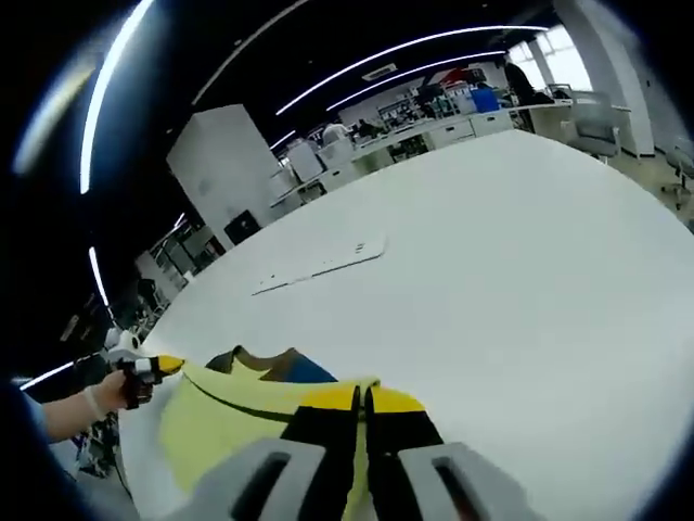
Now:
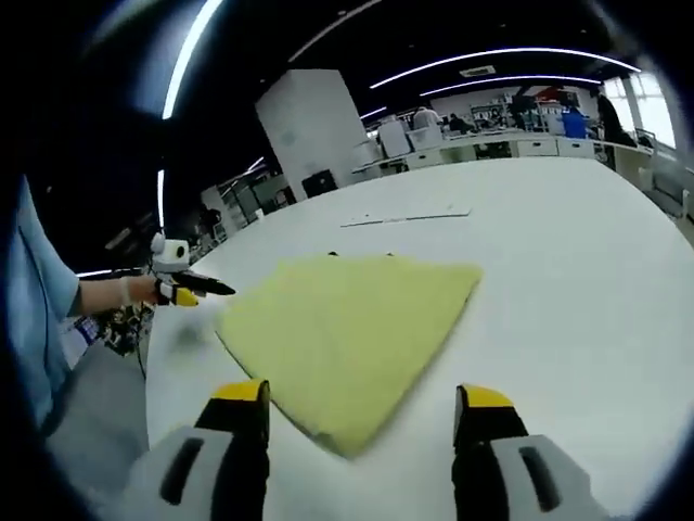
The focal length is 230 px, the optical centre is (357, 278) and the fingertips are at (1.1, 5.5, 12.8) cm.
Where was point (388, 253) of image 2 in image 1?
[290, 346]
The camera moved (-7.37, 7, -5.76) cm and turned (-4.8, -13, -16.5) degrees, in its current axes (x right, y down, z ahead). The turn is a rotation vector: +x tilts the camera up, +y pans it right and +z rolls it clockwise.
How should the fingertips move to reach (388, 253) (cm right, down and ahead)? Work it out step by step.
Match in image 1: (290, 346)
Lens distortion: too large to triangulate
Depth ≈ 30.1 cm
Right of the camera = (x - centre x) × depth / focal length = (388 - 357) × 30.1 / 230 = 4.1 cm
Down from the camera = (y - centre y) × depth / focal length = (253 - 278) × 30.1 / 230 = -3.3 cm
Offset = (right, down, depth) - fingertips = (4.1, -3.3, 30.1) - (1.1, 5.5, 12.8) = (3.0, -8.8, 17.3) cm
Between the fingers? no
